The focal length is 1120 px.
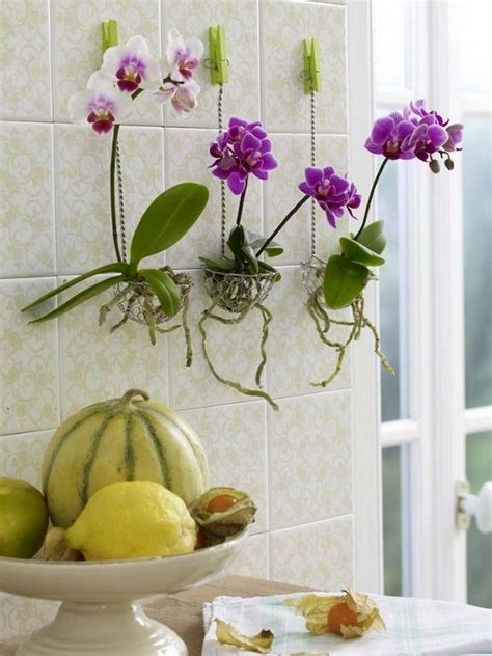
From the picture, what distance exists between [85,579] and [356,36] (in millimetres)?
940

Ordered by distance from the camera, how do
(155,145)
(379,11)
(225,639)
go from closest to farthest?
1. (225,639)
2. (155,145)
3. (379,11)

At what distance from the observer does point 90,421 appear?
111 centimetres

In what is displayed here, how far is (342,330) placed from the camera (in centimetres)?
159

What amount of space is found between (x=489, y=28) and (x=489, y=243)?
0.41 m

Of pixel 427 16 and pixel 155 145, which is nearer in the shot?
pixel 155 145

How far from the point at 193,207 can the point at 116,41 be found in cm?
23

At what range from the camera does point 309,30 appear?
1.53 meters

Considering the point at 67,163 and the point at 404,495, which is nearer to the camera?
the point at 67,163

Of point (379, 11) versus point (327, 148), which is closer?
point (327, 148)

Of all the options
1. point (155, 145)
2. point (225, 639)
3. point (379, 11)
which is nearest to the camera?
point (225, 639)

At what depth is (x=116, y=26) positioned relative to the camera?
133 cm

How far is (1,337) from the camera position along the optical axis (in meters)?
1.27

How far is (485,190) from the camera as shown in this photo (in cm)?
215

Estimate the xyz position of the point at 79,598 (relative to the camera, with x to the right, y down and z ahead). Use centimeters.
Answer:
(-15, 24, 100)

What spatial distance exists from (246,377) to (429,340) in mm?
656

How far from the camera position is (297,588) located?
1.37 m

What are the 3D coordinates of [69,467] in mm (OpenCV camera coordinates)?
(-175, 138, 1104)

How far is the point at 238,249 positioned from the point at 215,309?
0.09 metres

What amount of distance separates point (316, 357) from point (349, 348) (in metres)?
0.07

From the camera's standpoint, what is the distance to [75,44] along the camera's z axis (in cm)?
131

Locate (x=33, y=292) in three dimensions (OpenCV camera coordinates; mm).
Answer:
(-246, -41, 1293)

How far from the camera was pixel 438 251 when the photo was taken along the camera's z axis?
2.04 meters
